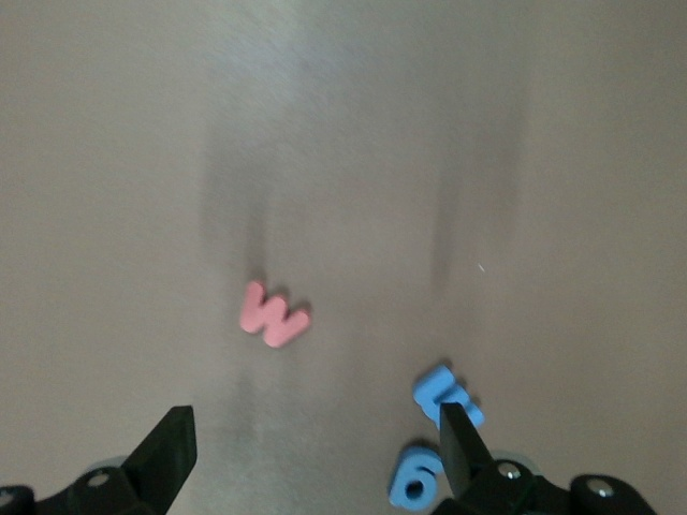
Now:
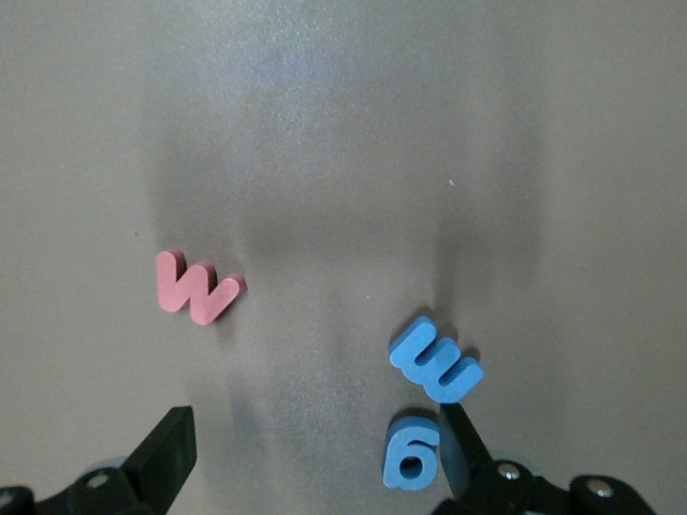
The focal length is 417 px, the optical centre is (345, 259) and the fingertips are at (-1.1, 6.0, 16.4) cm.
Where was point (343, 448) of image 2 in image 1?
[357, 467]
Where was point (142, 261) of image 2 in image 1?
[231, 285]
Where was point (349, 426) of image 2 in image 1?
[367, 448]
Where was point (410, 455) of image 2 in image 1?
[415, 479]
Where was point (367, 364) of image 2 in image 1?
[392, 397]
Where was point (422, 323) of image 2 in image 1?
[442, 370]
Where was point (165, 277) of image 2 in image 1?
[250, 302]
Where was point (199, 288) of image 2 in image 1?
[275, 315]
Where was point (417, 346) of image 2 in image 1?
[436, 387]
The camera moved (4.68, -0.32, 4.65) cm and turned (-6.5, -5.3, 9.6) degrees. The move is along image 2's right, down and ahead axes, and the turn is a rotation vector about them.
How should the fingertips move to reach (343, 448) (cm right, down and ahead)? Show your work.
In image 1: (357, 467)
Lens distortion: small
With the camera's turn undone = (357, 467) rotated by (6.5, 5.3, -9.6) degrees = (424, 405)
Parallax in x = 424 − 343 = 81 px
Pixels from centre = 424 − 345 = 79 px
Depth = (focal length × move right − pixels from centre × move ahead) ÷ parallax = (417 × 4.68 − 79 × 4.65) ÷ 81 = (1951.56 − 367.35) ÷ 81 = 1584.21 ÷ 81 = 19.6 cm
Right of the camera = (x − centre x) × depth ÷ focal length = (343 − 345) × 19.6 ÷ 417 = -0.1 cm
Down from the camera = (y − centre y) × depth ÷ focal length = (448 − 259) × 19.6 ÷ 417 = 8.9 cm
From the fingertips = (right, down, depth) − fingertips = (-0.1, 8.9, 19.6) − (-1.1, 6.0, 16.4) = (1.0, 2.9, 3.2) cm
Would the fingertips close on that exact spot? no
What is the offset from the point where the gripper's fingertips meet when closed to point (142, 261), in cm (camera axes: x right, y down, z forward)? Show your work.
In image 1: (231, 285)
Lens distortion: small
With the camera's turn undone = (231, 285) rotated by (6.5, 5.3, -9.6) degrees = (274, 253)
Parallax in x = 274 − 142 = 132 px
Pixels from centre = 274 − 345 = -71 px
Depth = (focal length × move right − pixels from centre × move ahead) ÷ parallax = (417 × 4.68 − (-71) × 4.65) ÷ 132 = (1951.56 − (-330.15)) ÷ 132 = 2281.71 ÷ 132 = 17.3 cm
Right of the camera = (x − centre x) × depth ÷ focal length = (142 − 345) × 17.3 ÷ 417 = -8.4 cm
Down from the camera = (y − centre y) × depth ÷ focal length = (261 − 259) × 17.3 ÷ 417 = 0.1 cm
From the fingertips = (right, down, depth) − fingertips = (-8.4, 0.1, 17.3) − (-1.1, 6.0, 16.4) = (-7.3, -5.9, 0.9) cm
Would the fingertips close on that exact spot? no
